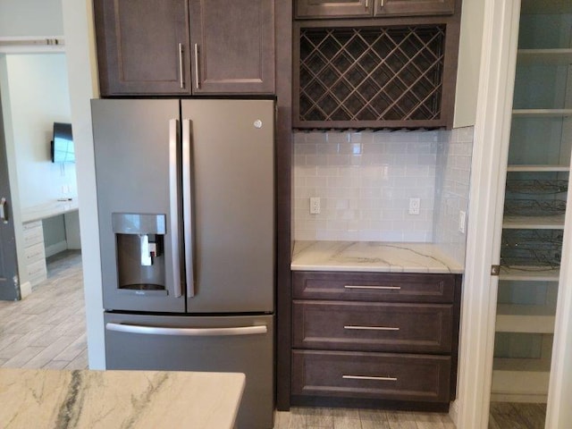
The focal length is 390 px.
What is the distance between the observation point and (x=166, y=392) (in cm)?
99

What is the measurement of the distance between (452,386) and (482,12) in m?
1.89

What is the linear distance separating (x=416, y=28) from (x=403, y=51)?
19cm

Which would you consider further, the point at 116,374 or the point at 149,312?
the point at 149,312

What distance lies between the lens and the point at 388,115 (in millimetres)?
2428

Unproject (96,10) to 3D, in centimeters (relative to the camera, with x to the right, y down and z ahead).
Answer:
(-94, -102, 196)

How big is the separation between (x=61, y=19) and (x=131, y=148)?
217 centimetres

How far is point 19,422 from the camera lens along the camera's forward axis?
34.7 inches

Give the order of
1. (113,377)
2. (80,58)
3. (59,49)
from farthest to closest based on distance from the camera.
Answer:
(59,49) → (80,58) → (113,377)

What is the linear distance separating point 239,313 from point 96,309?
84 cm

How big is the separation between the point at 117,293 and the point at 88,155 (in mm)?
739

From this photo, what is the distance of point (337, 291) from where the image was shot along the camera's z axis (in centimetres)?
212

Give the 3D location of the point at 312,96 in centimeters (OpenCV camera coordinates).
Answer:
(16, -73, 243)

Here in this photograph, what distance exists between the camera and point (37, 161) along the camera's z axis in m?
5.02

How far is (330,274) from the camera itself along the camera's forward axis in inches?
83.0

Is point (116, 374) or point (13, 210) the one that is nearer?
point (116, 374)

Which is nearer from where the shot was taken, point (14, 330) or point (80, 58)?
point (80, 58)

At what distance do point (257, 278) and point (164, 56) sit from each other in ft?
3.95

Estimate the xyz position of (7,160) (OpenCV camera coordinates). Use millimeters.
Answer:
(-2620, -509, 3715)

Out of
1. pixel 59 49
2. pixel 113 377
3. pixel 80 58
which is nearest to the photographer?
pixel 113 377

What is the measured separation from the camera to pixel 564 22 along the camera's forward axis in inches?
85.1

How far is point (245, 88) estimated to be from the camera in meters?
2.00

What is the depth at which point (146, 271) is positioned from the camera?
6.63ft
